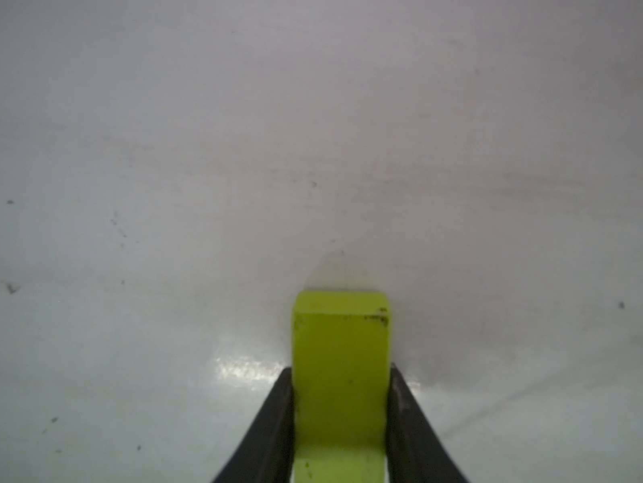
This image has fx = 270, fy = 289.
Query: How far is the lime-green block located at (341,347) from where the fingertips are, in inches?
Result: About 1in.
